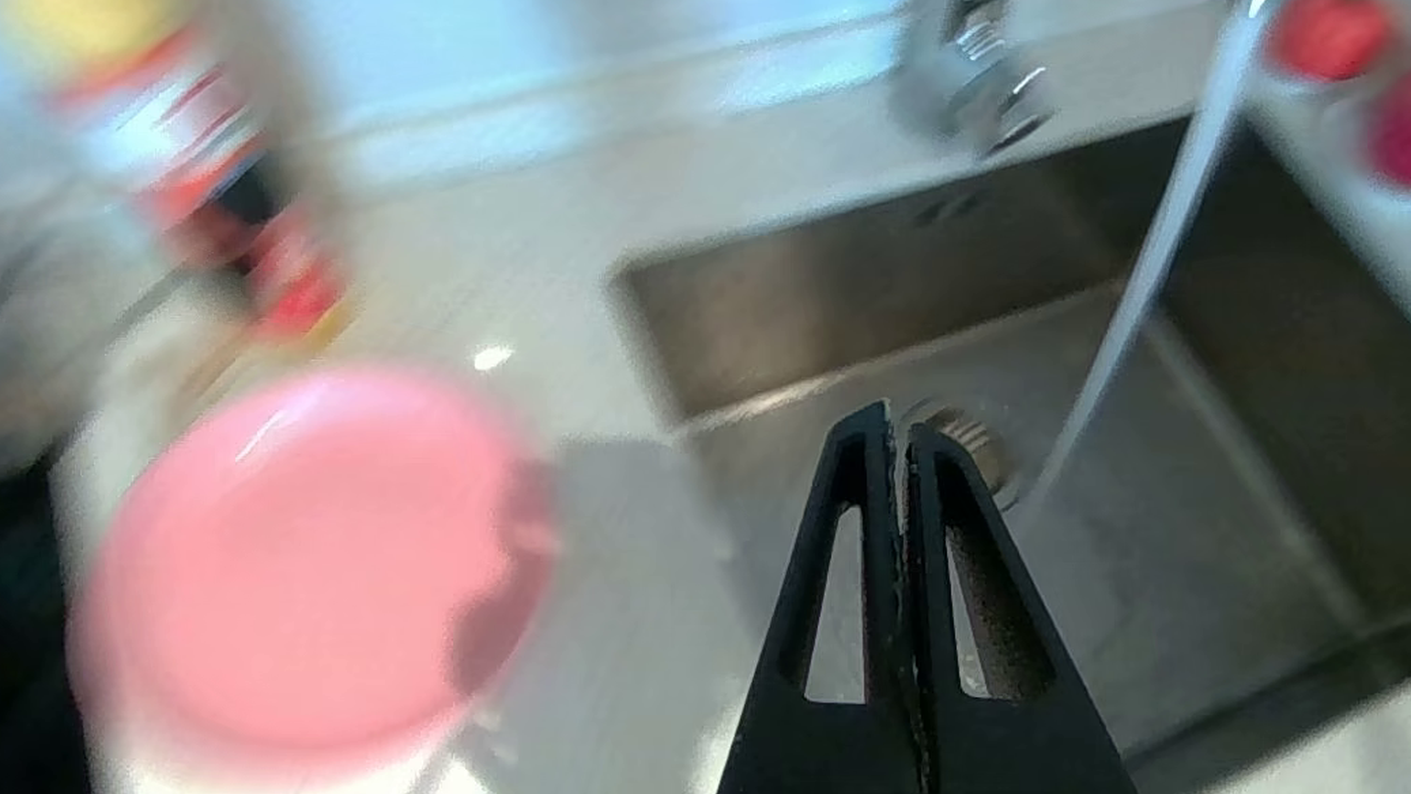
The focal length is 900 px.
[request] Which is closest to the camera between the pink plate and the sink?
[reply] the pink plate
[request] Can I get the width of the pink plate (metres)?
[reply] 0.195 metres
